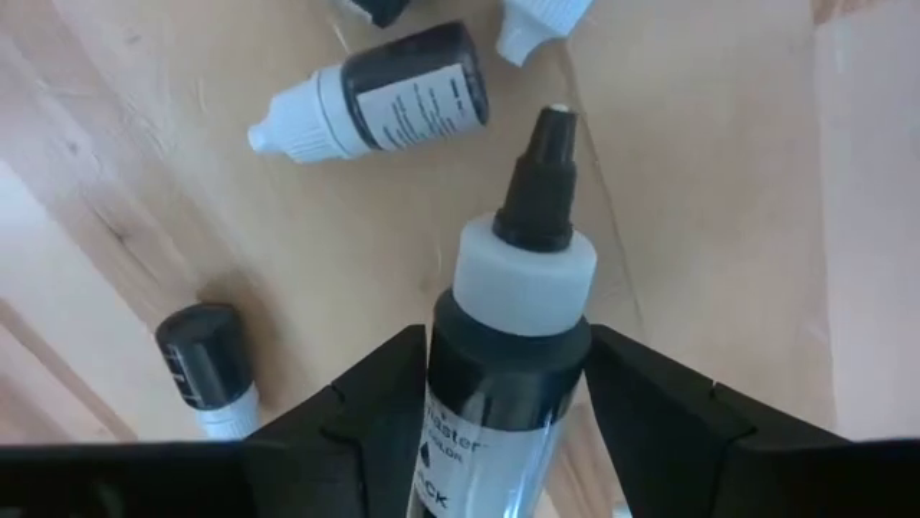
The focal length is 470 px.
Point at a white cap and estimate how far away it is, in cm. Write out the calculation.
Location: (308, 130)
Opposite edges: (289, 90), (316, 162)
Size in the image = √((316 − 289)² + (162 − 90)²) = 77 px
Actual size ≈ 1.5 cm
Distance = focal length × actual size ÷ size in the image = 470 × 1.5 ÷ 77 = 9.2 cm
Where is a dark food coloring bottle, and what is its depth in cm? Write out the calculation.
Location: (512, 333)
Opposite edges: (436, 305), (587, 324)
Size in the image = √((587 − 436)² + (324 − 305)²) = 152 px
Actual size ≈ 3.0 cm
Distance = focal length × actual size ÷ size in the image = 470 × 3.0 ÷ 152 = 9.3 cm
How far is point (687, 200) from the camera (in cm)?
10.6
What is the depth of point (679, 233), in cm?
11.0
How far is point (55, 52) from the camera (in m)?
0.10
